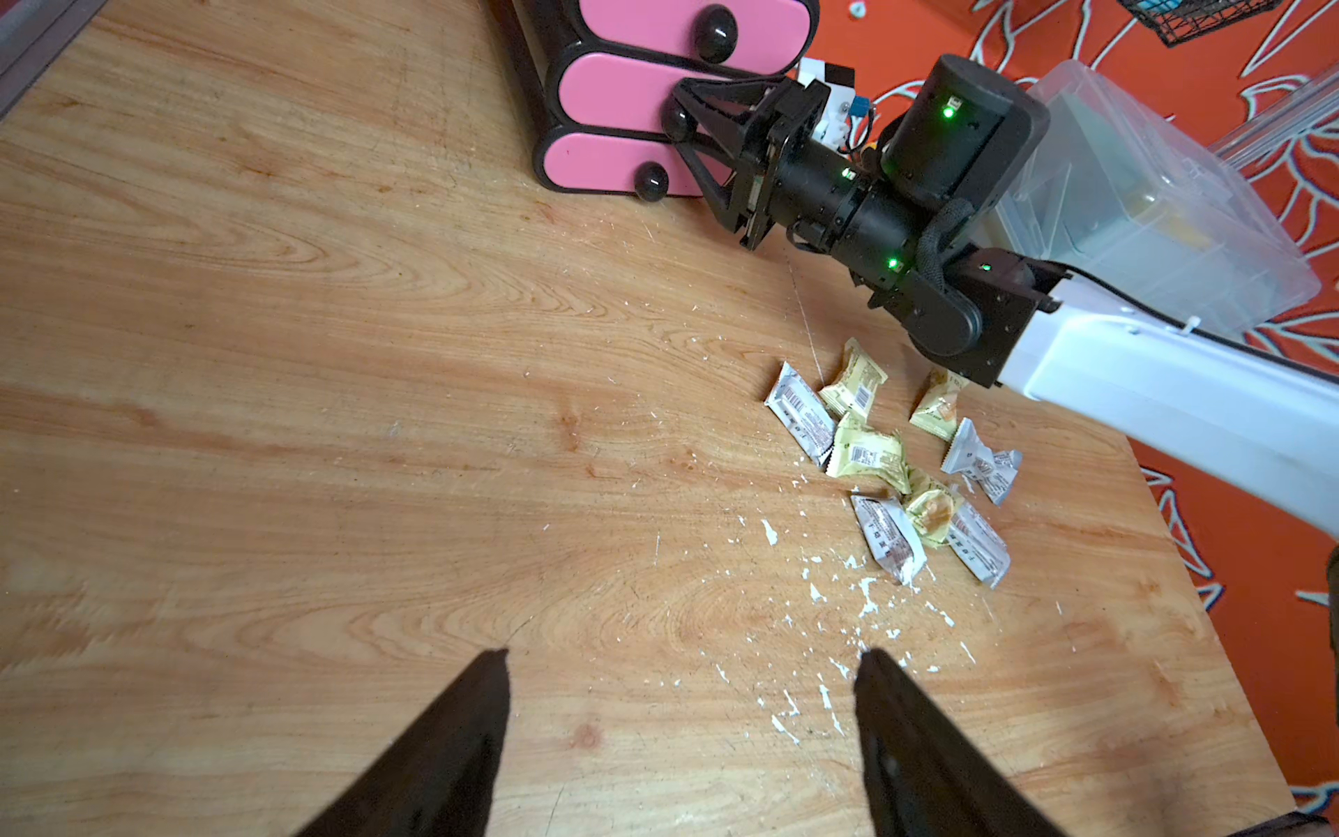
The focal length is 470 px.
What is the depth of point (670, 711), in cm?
27.4
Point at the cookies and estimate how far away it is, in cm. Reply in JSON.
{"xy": [867, 454], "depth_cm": 39.3}
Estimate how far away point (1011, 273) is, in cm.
27.7
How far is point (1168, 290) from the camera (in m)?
0.499
